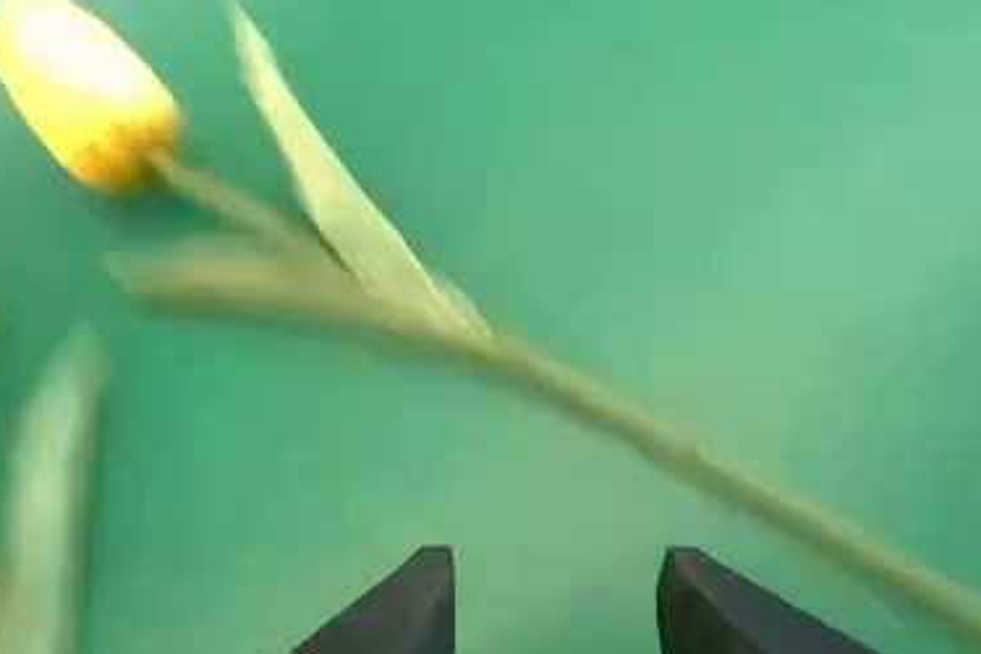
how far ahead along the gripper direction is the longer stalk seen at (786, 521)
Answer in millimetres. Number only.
74

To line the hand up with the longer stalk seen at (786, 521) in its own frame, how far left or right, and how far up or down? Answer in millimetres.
right: 64, then down: 26

